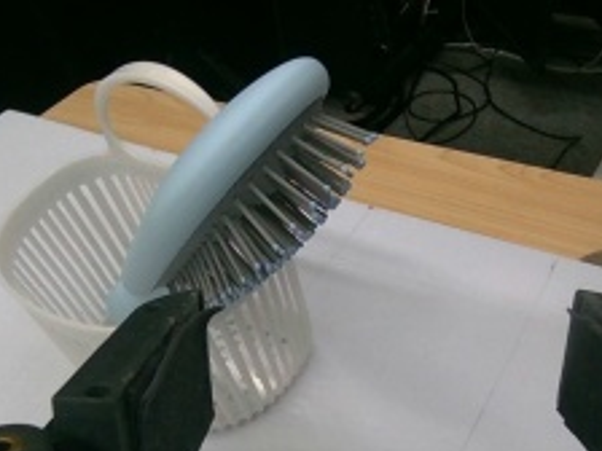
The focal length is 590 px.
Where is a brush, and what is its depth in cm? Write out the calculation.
Position in the image: (256, 183)
Edge pixels: (181, 158), (284, 261)
Apparent size = √((284 - 181)² + (261 - 158)²) = 146 px
True size ≈ 3.8 cm
Depth = focal length × true size / apparent size = 590 × 3.8 / 146 = 15.4 cm
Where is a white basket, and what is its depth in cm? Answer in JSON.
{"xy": [65, 234], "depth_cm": 29.6}
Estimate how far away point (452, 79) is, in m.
1.756
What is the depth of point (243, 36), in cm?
139.2
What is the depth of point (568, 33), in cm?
177.2
